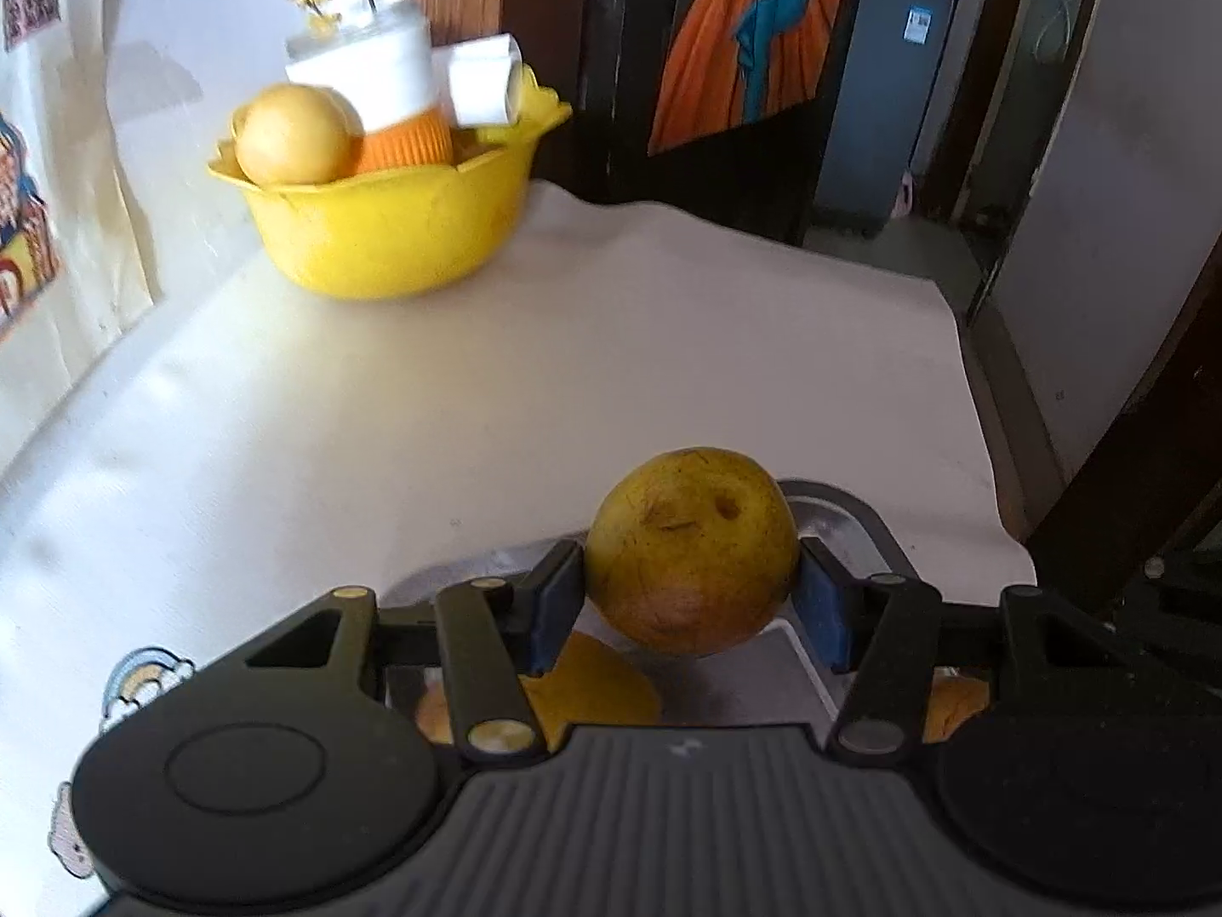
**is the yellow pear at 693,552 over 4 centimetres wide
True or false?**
true

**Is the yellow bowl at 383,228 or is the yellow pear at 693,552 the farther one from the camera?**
The yellow bowl is further away.

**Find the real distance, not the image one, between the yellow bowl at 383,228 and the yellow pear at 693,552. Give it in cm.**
About 23.3 centimetres.

